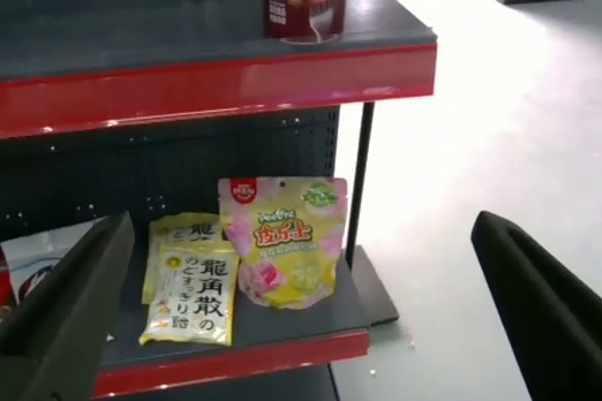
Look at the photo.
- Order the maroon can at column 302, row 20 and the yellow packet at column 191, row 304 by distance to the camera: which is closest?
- The maroon can.
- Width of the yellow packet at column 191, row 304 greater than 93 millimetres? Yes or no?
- Yes.
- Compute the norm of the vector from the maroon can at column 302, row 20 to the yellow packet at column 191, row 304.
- Roughly 17.8 inches.
